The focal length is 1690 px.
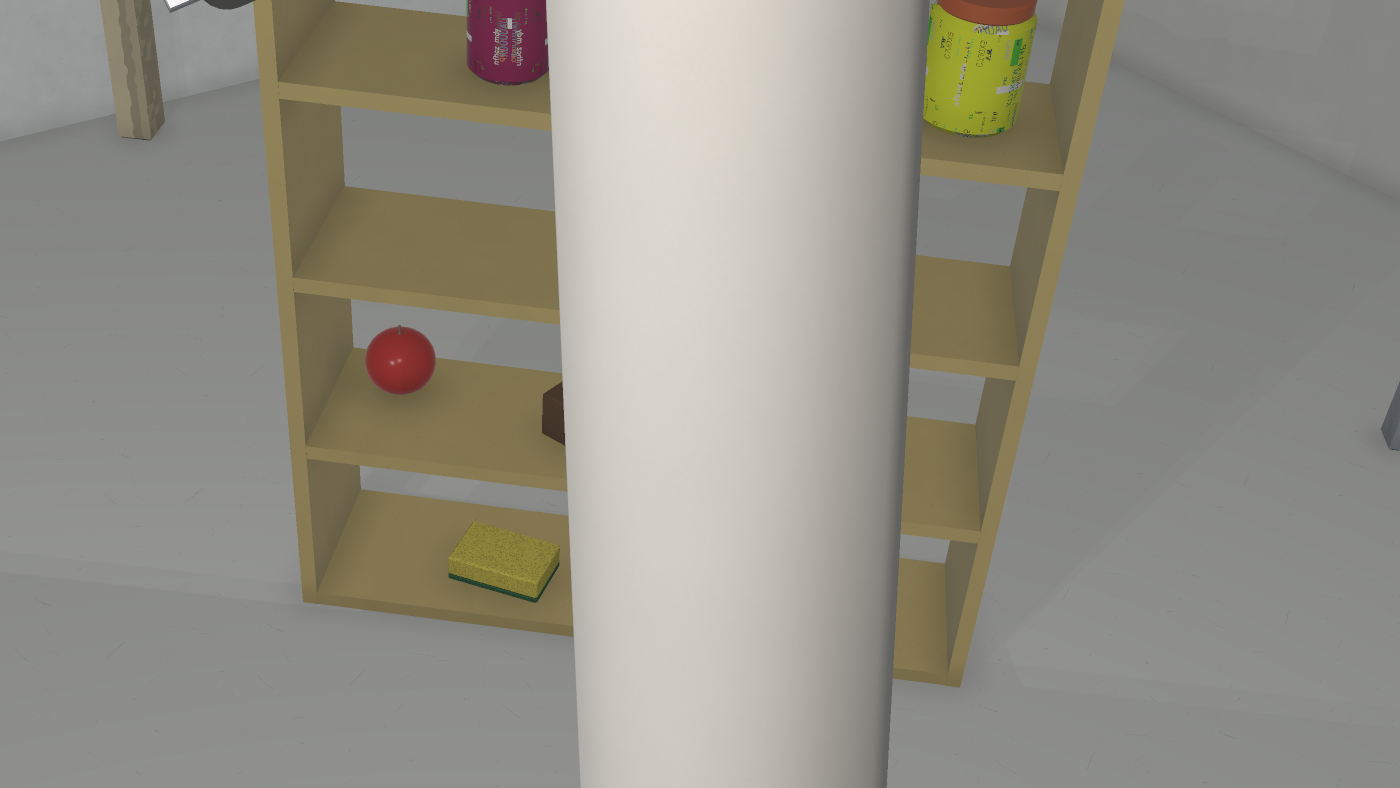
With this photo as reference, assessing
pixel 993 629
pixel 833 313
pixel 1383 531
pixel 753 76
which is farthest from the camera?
pixel 1383 531

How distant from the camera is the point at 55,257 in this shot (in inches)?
86.58

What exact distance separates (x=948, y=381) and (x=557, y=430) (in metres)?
0.676

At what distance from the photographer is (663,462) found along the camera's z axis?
11.38 inches

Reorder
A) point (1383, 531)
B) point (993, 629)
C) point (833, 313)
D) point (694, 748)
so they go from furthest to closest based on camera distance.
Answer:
point (1383, 531), point (993, 629), point (694, 748), point (833, 313)

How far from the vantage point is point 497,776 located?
61.35 inches

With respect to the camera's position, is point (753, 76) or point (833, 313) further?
point (833, 313)

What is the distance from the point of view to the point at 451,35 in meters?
1.476

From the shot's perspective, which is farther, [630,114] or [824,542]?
[824,542]

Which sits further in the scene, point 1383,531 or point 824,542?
point 1383,531

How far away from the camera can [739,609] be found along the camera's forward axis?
0.299m

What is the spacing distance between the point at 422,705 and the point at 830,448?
1.393 metres

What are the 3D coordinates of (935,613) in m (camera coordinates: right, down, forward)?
(0.246, 0.229, 1.760)

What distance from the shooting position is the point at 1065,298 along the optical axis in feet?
7.583

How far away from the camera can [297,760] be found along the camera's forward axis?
1.555m

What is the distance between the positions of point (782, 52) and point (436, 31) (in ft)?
4.184

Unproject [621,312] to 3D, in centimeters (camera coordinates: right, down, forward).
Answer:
(-1.3, -1.4, 28.2)

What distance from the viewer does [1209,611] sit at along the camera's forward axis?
181.8 cm

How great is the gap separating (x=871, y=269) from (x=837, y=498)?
0.137ft

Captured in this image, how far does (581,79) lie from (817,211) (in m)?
0.043

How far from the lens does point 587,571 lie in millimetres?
314

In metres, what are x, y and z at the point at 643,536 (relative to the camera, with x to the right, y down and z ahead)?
(-0.010, 0.025, 0.298)
